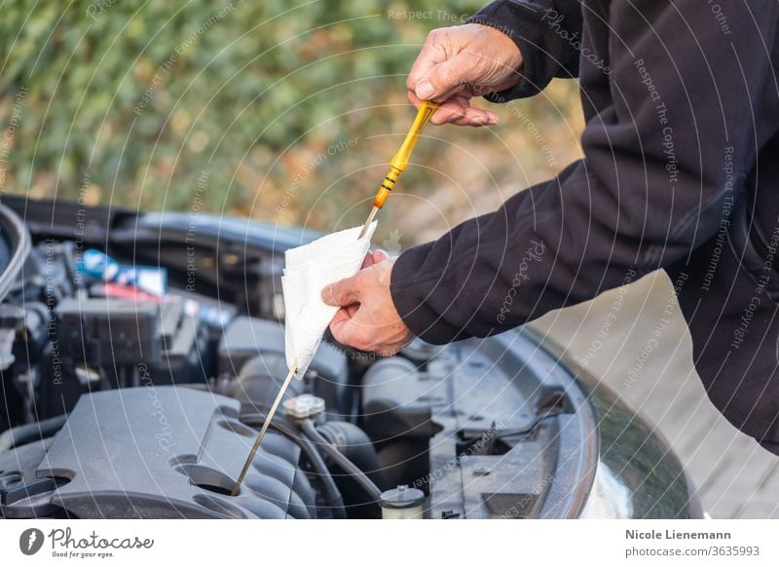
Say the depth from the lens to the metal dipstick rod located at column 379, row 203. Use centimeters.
Approx. 140 centimetres
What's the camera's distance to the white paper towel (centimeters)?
Approx. 138 centimetres
